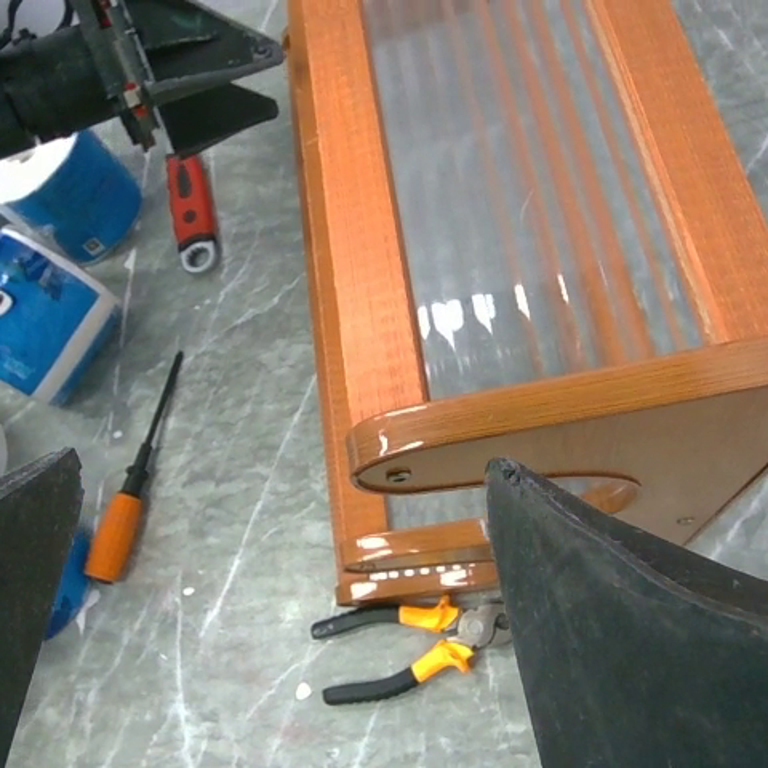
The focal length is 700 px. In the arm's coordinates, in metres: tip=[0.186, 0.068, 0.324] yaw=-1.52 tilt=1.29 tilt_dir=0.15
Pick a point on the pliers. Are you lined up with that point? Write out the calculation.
Pliers: at (477, 624)
Spot straight below the gripper: (429, 570)
Gap right in the image ~ -0.001 m
Gap up in the image ~ -0.014 m
Image right, in the arm's axes = (cos(yaw), sin(yaw)) = (cos(-1.52), sin(-1.52)) = (0.051, -0.999)
Image up, in the arm's axes = (-sin(yaw), cos(yaw)) = (0.999, 0.051)
Move = gap right * image right + gap up * image up = -0.001 * (0.051, -0.999) + (-0.014) * (0.999, 0.051) = (-0.014, 0.000) m
Goal = tip + move = (0.186, 0.068) + (-0.014, 0.000) = (0.172, 0.068) m
Length of the move = sqrt((-0.014)**2 + 0.000**2) = 0.014 m
Lined up (within 0.02 m)? 0.014 < 0.02, so yes
